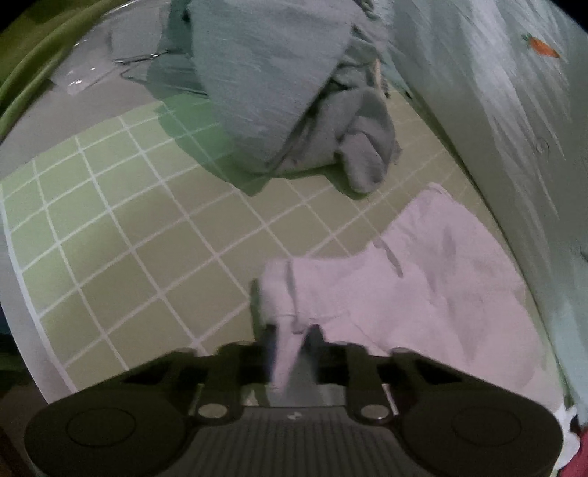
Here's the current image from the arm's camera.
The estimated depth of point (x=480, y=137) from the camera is 14.0 inches.
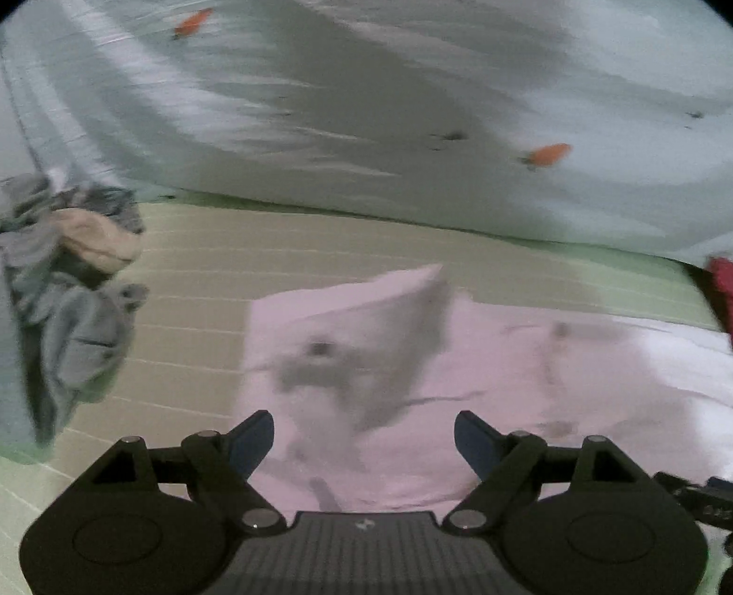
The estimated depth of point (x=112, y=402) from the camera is 9.6 inches.
